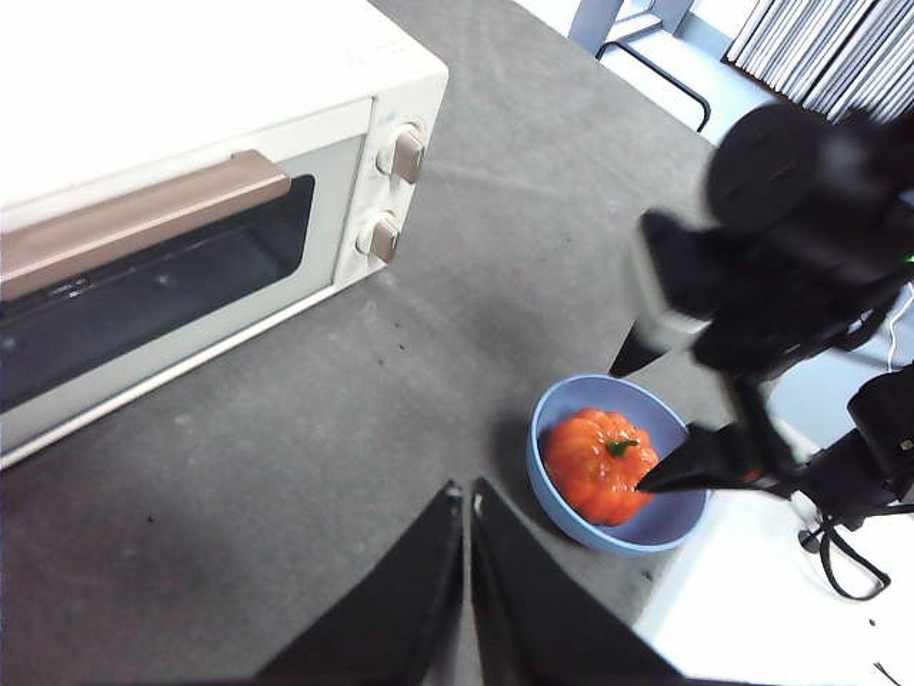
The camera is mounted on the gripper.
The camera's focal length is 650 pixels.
Projected onto the approach axis, the distance from the fingertips to the orange pumpkin comes to 283 millimetres.
To line up with the blue bowl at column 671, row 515, the gripper must shift right.
The lateral offset of the orange pumpkin from the gripper fingertips is 91 millimetres to the right.
Projected onto the approach axis, the distance from the fingertips to the blue bowl comes to 278 millimetres.
